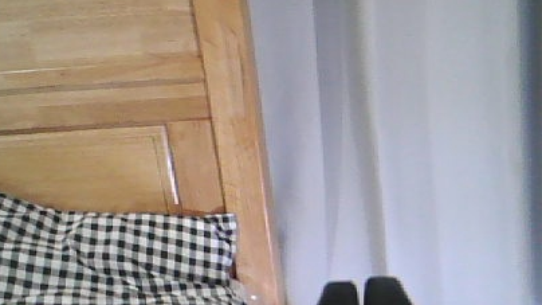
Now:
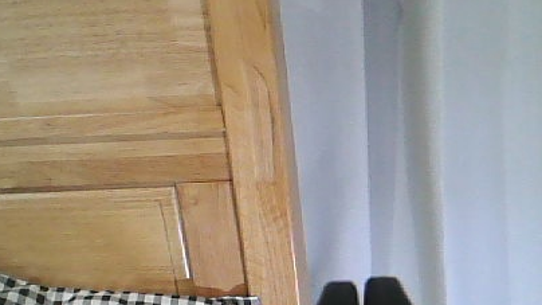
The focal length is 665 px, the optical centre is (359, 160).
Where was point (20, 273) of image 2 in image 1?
[38, 200]
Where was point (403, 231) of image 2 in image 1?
[349, 163]
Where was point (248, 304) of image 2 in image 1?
[226, 219]
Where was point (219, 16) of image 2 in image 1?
out of view
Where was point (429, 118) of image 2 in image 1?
[366, 68]
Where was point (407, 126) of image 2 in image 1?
[350, 77]
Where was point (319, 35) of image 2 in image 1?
[278, 4]
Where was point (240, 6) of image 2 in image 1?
out of view
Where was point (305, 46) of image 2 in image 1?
[266, 13]
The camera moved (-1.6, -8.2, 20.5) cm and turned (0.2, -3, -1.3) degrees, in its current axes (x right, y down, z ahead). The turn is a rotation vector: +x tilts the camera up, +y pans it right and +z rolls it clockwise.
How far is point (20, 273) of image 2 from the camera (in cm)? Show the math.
Match in image 1: (38, 200)
Lens distortion: small
With the camera's turn undone = (38, 200) rotated by (-0.2, 3, 1.3) degrees = (79, 195)
Parallax in y = 195 - 273 = -78 px
Pixels from centre = 195 - 160 = 35 px
Depth = (focal length * move down - pixels from centre * move ahead) / parallax = (665 * (-8.2) - 35 * 20.5) / (-78) = (-5453 - 717.5) / (-78) = -6170.5 / (-78) = 79.1 cm
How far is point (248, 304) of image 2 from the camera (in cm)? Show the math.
Match in image 1: (226, 219)
Lens distortion: small
With the camera's turn undone = (226, 219) rotated by (-0.2, 3, 1.3) degrees = (261, 218)
Parallax in y = 218 - 304 = -86 px
Pixels from centre = 218 - 160 = 58 px
Depth = (focal length * move down - pixels from centre * move ahead) / parallax = (665 * (-8.2) - 58 * 20.5) / (-86) = (-5453 - 1189) / (-86) = -6642 / (-86) = 77.2 cm
